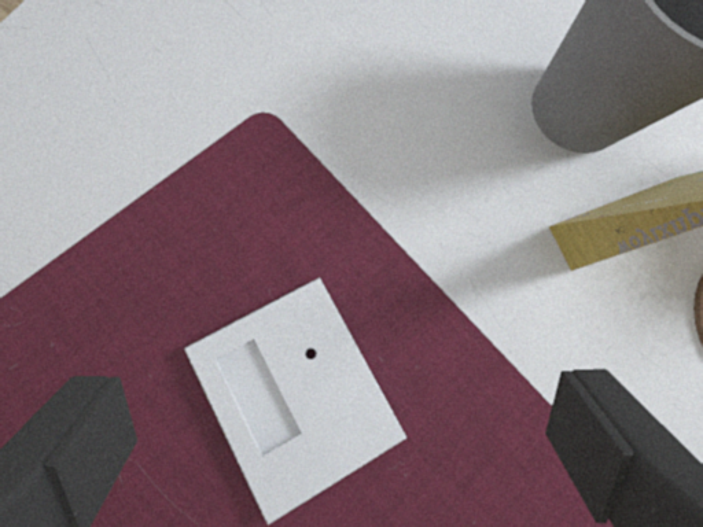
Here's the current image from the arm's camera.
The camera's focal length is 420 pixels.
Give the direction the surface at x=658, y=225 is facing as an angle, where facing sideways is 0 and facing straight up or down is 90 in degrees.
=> 0 degrees
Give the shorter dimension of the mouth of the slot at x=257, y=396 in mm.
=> 21 mm
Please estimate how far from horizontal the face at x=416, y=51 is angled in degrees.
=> 0 degrees
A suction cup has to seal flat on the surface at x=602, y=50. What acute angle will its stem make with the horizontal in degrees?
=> 7 degrees
